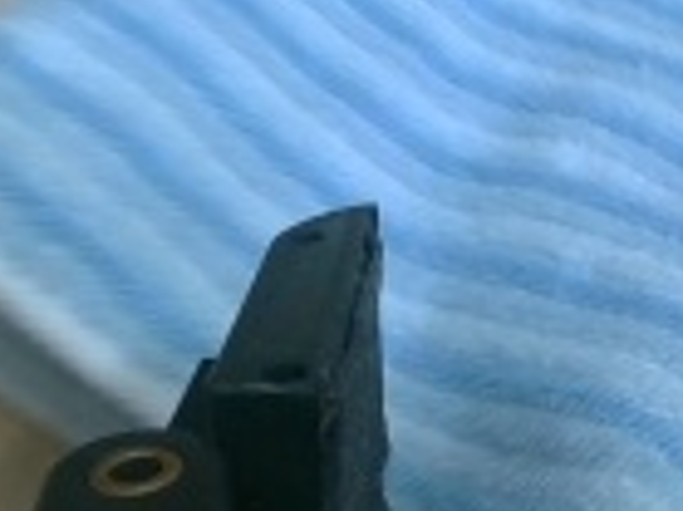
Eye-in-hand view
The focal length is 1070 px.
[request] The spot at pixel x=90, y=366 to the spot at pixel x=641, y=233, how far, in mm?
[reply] Looks like 94 millimetres.
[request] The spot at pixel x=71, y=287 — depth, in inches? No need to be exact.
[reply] That's 6 inches.
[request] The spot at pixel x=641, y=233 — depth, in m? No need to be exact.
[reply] 0.18 metres, roughly.
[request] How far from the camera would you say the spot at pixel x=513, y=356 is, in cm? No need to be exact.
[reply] Around 17 centimetres.
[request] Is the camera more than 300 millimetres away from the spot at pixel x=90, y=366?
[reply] no
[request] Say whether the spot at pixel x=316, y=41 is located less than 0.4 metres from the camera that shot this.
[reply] yes
